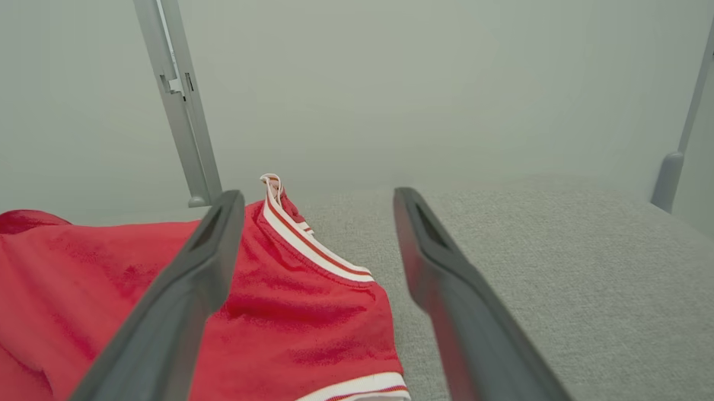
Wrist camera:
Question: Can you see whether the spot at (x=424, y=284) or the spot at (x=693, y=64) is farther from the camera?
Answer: the spot at (x=693, y=64)

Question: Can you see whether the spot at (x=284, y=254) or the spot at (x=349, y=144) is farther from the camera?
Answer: the spot at (x=349, y=144)

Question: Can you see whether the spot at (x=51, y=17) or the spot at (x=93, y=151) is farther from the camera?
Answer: the spot at (x=93, y=151)

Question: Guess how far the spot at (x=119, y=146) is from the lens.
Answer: 71.0 cm

